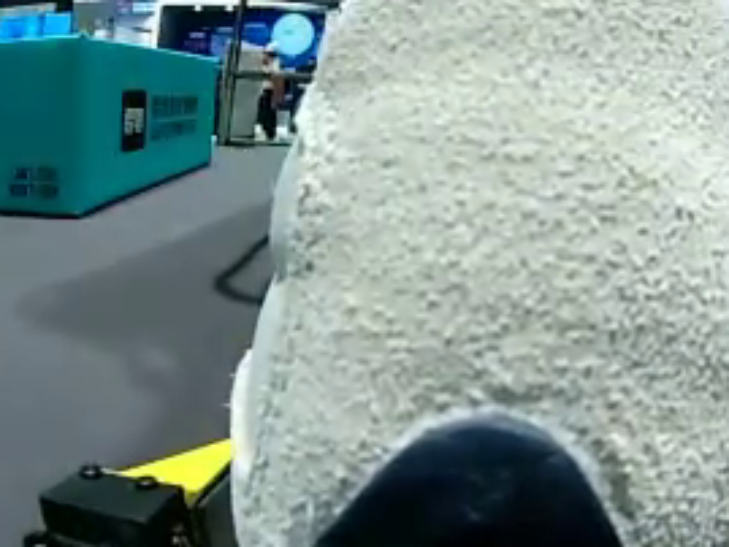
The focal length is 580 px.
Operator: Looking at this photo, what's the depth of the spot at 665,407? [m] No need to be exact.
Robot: 0.05 m
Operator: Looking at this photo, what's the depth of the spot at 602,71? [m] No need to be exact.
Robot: 0.06 m
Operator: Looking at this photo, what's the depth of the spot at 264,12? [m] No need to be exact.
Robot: 4.58 m
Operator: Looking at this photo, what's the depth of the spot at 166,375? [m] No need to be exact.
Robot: 0.20 m
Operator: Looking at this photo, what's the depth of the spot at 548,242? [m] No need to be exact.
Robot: 0.06 m
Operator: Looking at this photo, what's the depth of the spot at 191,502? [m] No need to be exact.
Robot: 0.08 m
